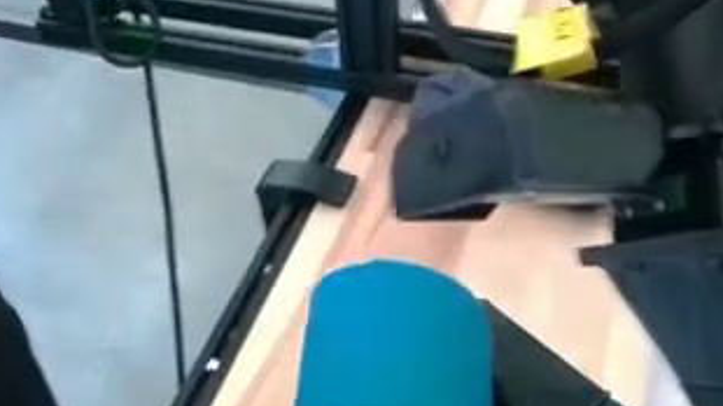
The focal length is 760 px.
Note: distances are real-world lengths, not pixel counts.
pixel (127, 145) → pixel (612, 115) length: 1683 mm.
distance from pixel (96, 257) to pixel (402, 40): 1114 mm.
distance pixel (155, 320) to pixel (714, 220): 1312 mm.
